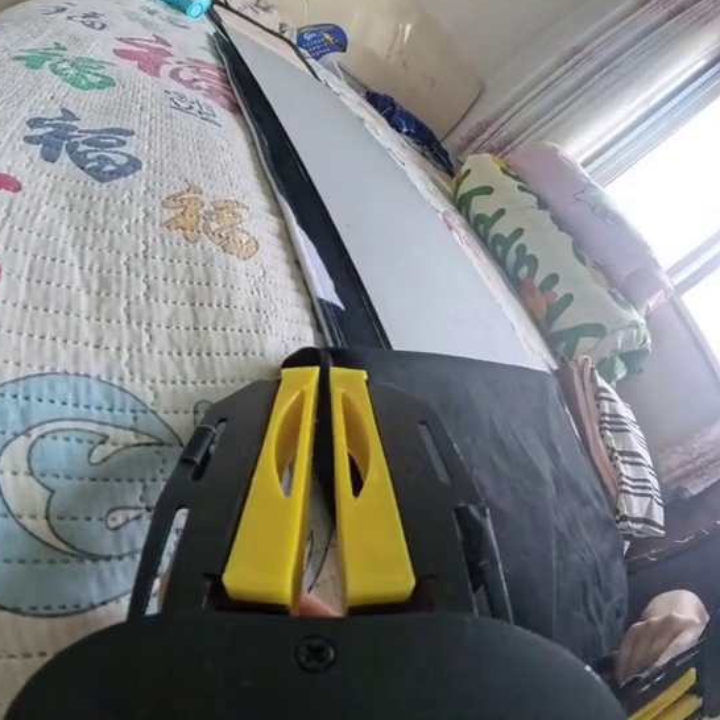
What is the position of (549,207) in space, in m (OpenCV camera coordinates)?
(1.015, -0.798, 1.733)

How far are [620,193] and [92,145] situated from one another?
127.74 inches

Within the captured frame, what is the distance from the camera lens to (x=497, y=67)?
2575mm

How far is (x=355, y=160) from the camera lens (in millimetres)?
758

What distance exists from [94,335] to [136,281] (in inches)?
2.06

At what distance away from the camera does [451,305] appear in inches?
23.72

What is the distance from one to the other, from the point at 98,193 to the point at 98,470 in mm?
211

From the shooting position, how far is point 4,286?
0.456 ft

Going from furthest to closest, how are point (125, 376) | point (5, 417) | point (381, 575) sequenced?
point (125, 376) → point (5, 417) → point (381, 575)

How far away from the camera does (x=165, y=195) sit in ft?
0.875

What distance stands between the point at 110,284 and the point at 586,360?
1289 millimetres

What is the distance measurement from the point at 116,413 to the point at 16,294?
0.090 meters

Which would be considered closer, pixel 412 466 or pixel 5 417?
pixel 412 466

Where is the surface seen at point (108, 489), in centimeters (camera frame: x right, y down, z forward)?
(-11.6, 6.1, 14.0)

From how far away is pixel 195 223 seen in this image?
0.272m

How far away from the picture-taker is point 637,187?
7.199 feet

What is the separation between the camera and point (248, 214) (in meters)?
0.331

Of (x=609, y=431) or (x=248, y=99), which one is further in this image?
(x=609, y=431)

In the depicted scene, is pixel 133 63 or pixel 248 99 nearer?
pixel 133 63

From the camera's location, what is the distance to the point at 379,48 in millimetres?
2208

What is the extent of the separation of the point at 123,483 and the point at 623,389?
2.416 metres

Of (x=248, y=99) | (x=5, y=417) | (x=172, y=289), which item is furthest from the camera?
(x=248, y=99)

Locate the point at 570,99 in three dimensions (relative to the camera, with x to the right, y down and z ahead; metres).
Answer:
(1.590, -1.890, 2.076)
